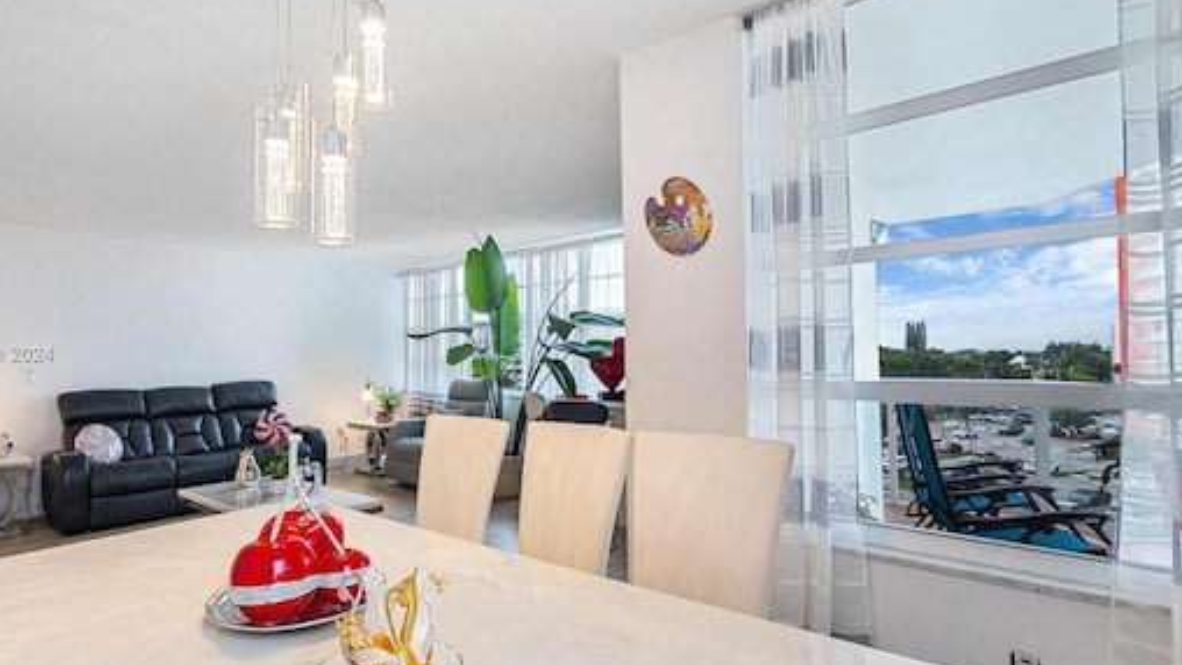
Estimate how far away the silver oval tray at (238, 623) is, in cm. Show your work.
Edges: (207, 599), (337, 620)
Actual size ≈ 24.5 cm
Apparent size = √((337 − 207)² + (620 − 599)²) = 132 px
Focal length ≈ 650 px
Depth = focal length × actual size / apparent size = 650 × 24.5 / 132 = 120.6 cm
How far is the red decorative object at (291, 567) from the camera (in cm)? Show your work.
Edges: (231, 566), (369, 565)
Actual size ≈ 25.5 cm
Apparent size = √((369 − 231)² + (566 − 565)²) = 138 px
Depth = focal length × actual size / apparent size = 650 × 25.5 / 138 = 120.1 cm
